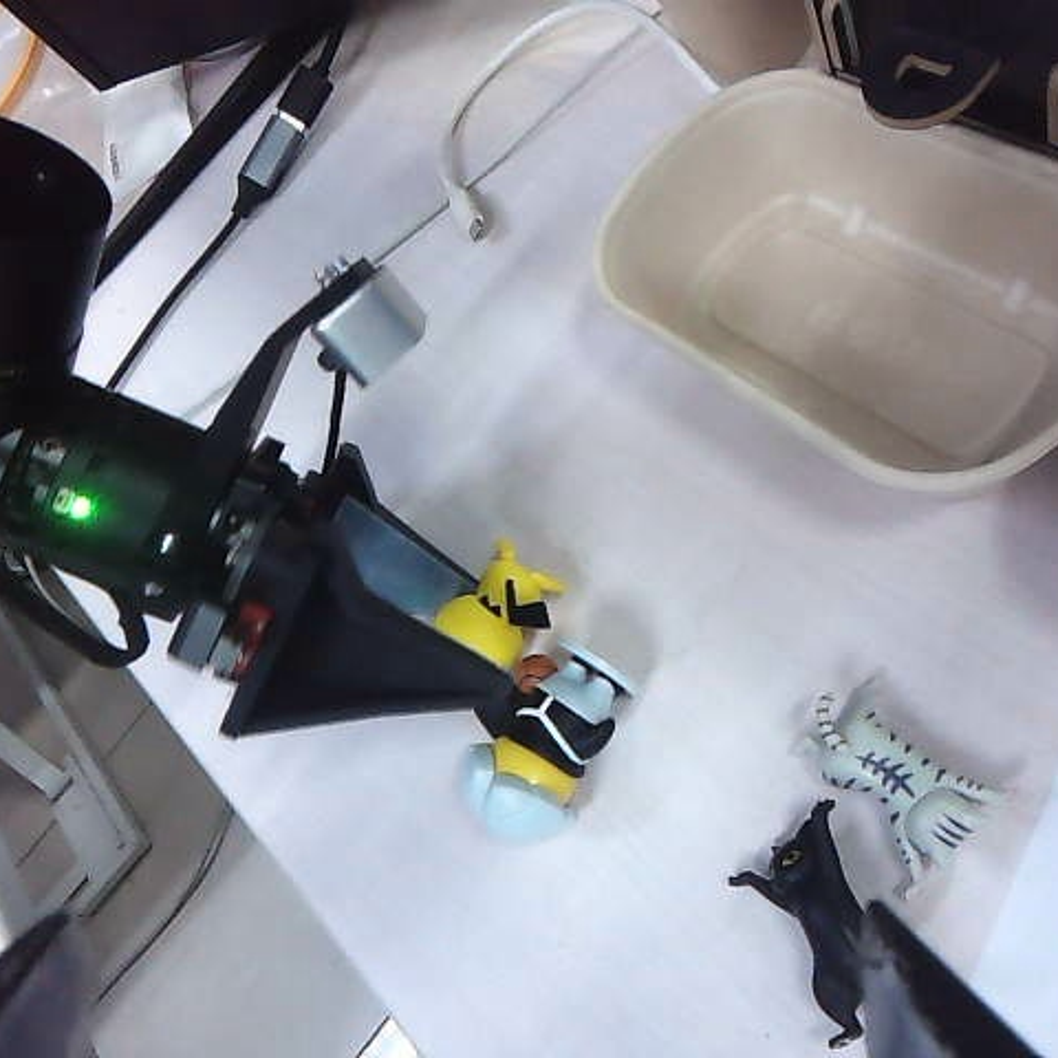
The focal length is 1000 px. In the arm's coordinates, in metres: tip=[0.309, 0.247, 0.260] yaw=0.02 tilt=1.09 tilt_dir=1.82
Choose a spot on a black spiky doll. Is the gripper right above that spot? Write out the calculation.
Black spiky doll: pixel (823, 904)
Going straight down, the gripper lands at: (870, 1019)
Gap right in the picture ≈ -0.006 m
Gap up in the picture ≈ 0.028 m
Picture right, in the arm's axes = (cos(yaw), sin(yaw)) = (cos(0.02), sin(0.02)) = (1.000, 0.020)
Picture up, in the arm's axes = (-sin(yaw), cos(yaw)) = (-0.020, 1.000)
Move = gap right * picture right + gap up * picture up = -0.006 * (1.000, 0.020) + 0.028 * (-0.020, 1.000) = (-0.007, 0.028) m
Goal = tip + move = (0.309, 0.247) + (-0.007, 0.028) = (0.302, 0.275) m
Length of the move = sqrt((-0.007)^2 + 0.028^2) = 0.029 m
Lined up (within 0.02 m)? 0.029 >= 0.02, so no
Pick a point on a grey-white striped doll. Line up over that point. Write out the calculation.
Grey-white striped doll: pixel (893, 783)
Going straight down, the gripper lands at: (870, 1019)
Gap right in the picture ≈ 0.016 m
Gap up in the picture ≈ 0.061 m
Picture right, in the arm's axes = (cos(yaw), sin(yaw)) = (cos(0.02), sin(0.02)) = (1.000, 0.020)
Picture up, in the arm's axes = (-sin(yaw), cos(yaw)) = (-0.020, 1.000)
Move = gap right * picture right + gap up * picture up = 0.016 * (1.000, 0.020) + 0.061 * (-0.020, 1.000) = (0.015, 0.061) m
Goal = tip + move = (0.309, 0.247) + (0.015, 0.061) = (0.324, 0.308) m
Length of the move = sqrt(0.015^2 + 0.061^2) = 0.063 m
Lined up before the move (within 0.02 m)? 0.063 >= 0.02, so no
